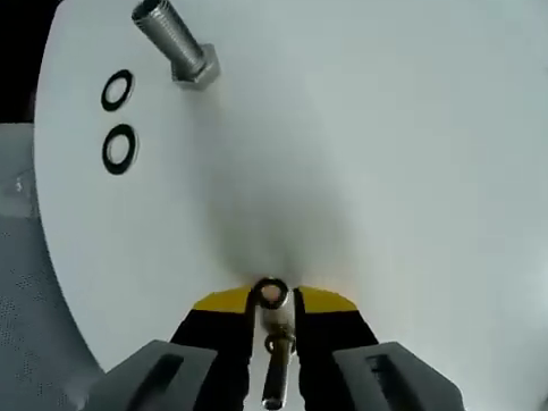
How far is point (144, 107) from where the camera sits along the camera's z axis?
138mm

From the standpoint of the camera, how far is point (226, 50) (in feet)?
0.432

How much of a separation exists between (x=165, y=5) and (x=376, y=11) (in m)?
0.146

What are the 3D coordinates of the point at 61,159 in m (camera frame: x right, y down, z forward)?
(-0.191, -0.036, 0.150)

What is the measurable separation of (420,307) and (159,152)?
0.640 ft

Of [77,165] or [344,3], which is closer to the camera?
[344,3]

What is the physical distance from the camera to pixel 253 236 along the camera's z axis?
0.132 meters

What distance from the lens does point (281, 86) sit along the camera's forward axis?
0.129 m

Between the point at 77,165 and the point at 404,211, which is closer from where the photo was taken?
the point at 404,211

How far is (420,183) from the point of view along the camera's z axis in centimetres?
12.2

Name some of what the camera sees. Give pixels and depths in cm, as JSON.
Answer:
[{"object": "washer", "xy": [270, 293], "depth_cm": 12.9}, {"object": "table", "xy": [398, 115], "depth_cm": 12.3}]

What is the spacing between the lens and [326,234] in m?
0.128

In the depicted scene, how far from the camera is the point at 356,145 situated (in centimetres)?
12.6

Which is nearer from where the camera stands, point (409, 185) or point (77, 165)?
point (409, 185)

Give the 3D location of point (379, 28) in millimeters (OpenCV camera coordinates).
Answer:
(76, -120, 121)

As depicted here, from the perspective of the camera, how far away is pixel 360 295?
12.7 centimetres

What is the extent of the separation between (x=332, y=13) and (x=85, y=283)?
288mm

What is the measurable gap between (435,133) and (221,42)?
6.01 inches
